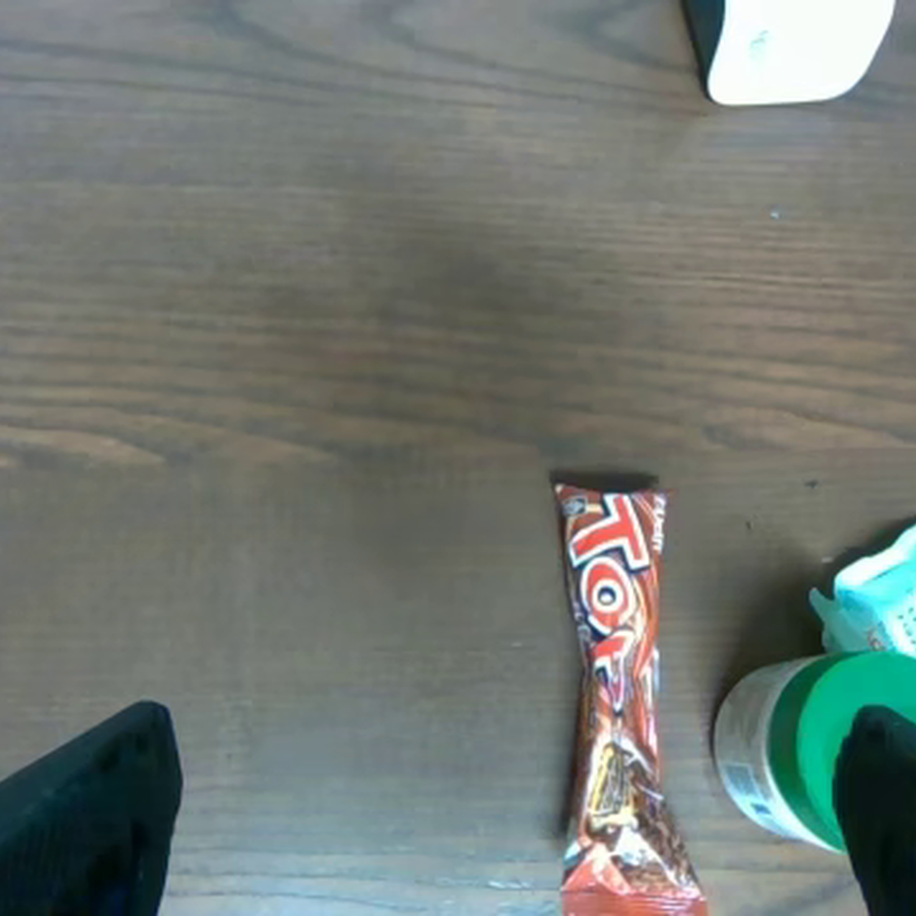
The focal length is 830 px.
How should the TCP move, along its own three axes, to reach the crinkly packet at 629,874? [mm] Use signs: + is left and down and forward.
[-45, 188, 127]

